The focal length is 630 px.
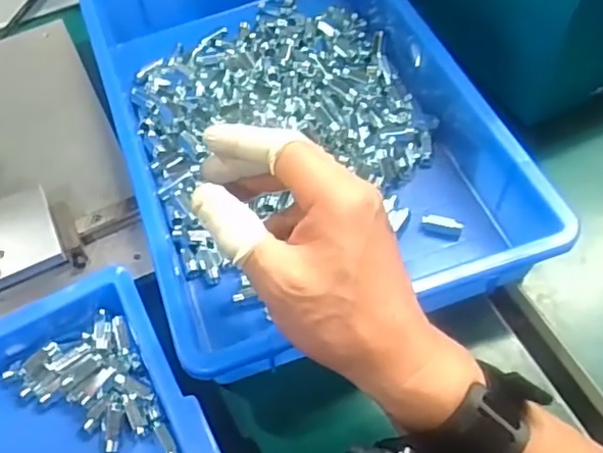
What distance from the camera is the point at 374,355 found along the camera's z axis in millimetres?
292

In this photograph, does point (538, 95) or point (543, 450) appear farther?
point (538, 95)

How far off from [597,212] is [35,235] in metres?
0.38

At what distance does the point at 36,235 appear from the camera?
39.4 cm

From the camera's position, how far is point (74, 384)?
0.39 meters

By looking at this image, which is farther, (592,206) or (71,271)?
(592,206)

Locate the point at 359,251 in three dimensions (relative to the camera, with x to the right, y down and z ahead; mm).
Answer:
(26, 11, 293)

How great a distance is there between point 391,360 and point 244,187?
0.13 meters

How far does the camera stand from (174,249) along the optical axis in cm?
43.1

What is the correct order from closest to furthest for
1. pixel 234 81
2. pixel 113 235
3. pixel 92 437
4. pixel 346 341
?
pixel 346 341 → pixel 92 437 → pixel 113 235 → pixel 234 81

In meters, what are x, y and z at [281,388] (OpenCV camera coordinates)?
(-0.013, 0.100, 0.399)

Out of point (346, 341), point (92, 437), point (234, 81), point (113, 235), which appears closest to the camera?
point (346, 341)

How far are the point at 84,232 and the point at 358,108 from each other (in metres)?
0.22

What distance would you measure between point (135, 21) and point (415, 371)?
41.7cm

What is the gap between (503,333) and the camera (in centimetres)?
41.6

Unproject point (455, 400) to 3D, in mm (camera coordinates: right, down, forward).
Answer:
(69, 78, 295)

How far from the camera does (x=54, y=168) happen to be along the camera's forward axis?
465mm

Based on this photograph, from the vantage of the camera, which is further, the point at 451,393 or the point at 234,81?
the point at 234,81

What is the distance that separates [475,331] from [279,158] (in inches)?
7.65

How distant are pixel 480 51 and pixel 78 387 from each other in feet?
1.25

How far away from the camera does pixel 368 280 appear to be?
0.30m

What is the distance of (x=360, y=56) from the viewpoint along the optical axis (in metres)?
0.52

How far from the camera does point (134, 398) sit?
383 mm
